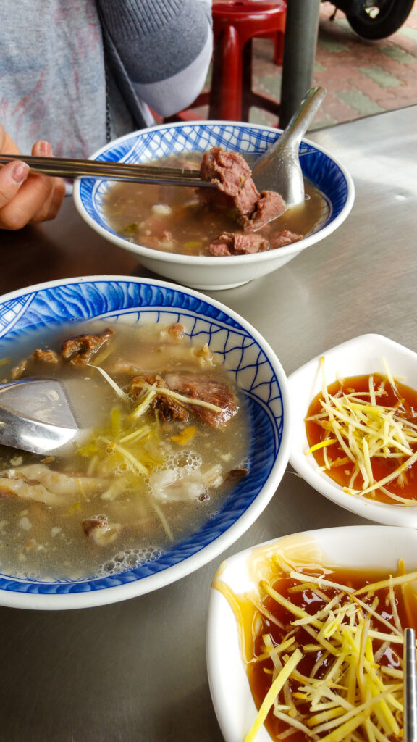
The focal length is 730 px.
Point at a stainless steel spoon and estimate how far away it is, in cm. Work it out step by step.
Pixel: (286, 153)
Edge pixels: (274, 189), (313, 88)
Size in the image = sqrt((313 - 274)**2 + (189 - 88)**2) = 108 px
Real size ~ 6.6 cm
Distance from the camera = focal length * real size / size in the image = 730 * 6.6 / 108 = 44.6 cm
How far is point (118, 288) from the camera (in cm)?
35.2
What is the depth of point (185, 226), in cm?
42.9
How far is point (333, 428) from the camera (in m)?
0.324
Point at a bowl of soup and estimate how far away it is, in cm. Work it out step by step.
Pixel: (195, 215)
Edge pixels: (74, 197), (348, 211)
Size in the image = sqrt((348 - 74)**2 + (211 - 197)**2) = 274 px
Real size ~ 16.2 cm
Distance from the camera = focal length * real size / size in the image = 730 * 16.2 / 274 = 43.2 cm
